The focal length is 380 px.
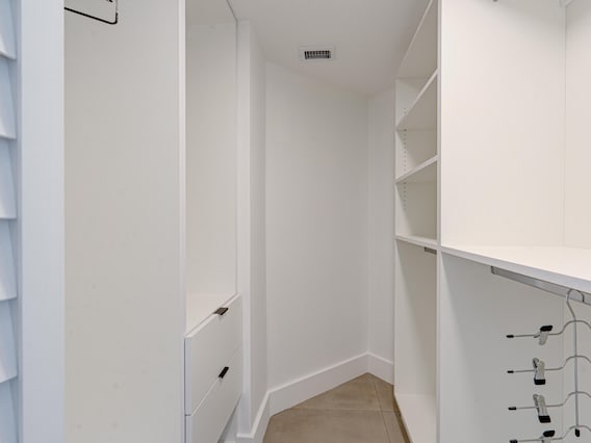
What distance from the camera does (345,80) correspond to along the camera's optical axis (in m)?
2.79

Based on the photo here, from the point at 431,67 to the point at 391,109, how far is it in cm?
73

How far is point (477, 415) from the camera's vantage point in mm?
1419

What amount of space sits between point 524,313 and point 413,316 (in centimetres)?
106

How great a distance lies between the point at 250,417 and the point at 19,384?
178 cm

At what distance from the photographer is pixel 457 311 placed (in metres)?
1.41

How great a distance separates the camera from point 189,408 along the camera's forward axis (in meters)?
1.26

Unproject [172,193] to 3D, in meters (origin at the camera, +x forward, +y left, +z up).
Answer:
(1.25, 0.40, 0.09)

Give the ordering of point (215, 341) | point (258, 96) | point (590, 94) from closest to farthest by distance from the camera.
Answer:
1. point (590, 94)
2. point (215, 341)
3. point (258, 96)

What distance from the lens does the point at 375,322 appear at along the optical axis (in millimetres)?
3063

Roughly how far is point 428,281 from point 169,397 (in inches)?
69.2

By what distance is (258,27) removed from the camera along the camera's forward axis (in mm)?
2049

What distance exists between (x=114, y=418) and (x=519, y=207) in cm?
157

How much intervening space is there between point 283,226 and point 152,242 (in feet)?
4.53

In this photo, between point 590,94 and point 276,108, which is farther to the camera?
point 276,108

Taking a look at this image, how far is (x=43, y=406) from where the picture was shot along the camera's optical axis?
43 cm

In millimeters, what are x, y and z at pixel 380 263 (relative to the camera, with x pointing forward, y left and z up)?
(3045, -687, -341)

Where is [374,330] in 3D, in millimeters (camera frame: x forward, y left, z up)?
(3073, -642, -886)

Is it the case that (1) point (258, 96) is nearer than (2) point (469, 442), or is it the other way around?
(2) point (469, 442)

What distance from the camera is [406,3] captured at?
1.81m

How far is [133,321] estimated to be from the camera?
4.08 feet

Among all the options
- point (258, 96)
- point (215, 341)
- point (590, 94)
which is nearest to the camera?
point (590, 94)
